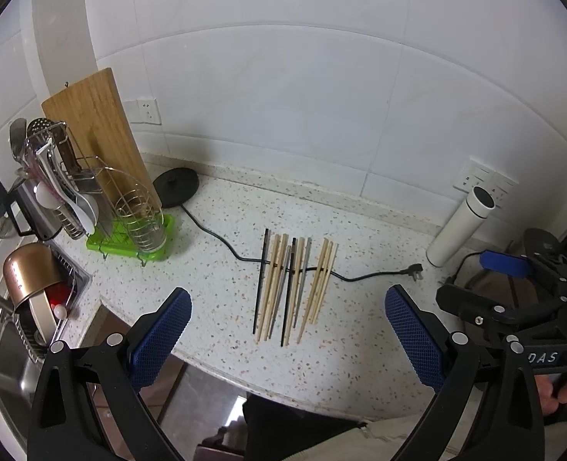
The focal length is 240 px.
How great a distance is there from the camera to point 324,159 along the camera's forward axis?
20.91 inches

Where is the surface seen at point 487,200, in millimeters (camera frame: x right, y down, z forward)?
(401, -58, 338)

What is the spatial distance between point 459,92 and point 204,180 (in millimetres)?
688

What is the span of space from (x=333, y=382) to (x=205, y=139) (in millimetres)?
652

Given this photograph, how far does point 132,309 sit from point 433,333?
21.72 inches

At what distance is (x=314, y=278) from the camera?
1.592ft

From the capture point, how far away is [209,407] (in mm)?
898

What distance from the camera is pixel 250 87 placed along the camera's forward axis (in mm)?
442

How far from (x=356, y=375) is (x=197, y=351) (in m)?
0.304

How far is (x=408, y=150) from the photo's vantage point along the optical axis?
43.1 cm

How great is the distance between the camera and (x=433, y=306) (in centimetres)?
44.2

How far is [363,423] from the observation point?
1.018 feet

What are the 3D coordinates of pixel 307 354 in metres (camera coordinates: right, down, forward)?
(0.045, 0.230, 0.398)

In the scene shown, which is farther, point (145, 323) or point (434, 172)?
point (434, 172)

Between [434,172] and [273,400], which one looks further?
[434,172]

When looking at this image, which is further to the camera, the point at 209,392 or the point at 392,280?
the point at 209,392

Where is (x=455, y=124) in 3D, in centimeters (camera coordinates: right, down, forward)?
(33.4, -20.4, 34.0)

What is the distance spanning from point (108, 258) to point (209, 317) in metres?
0.339

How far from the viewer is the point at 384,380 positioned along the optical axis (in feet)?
1.173

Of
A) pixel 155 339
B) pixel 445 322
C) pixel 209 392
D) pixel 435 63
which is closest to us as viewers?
pixel 155 339

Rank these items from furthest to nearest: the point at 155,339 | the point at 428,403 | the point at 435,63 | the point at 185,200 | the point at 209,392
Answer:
1. the point at 209,392
2. the point at 185,200
3. the point at 428,403
4. the point at 435,63
5. the point at 155,339

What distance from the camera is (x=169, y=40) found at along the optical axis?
14.77 inches

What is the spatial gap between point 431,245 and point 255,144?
1.656ft
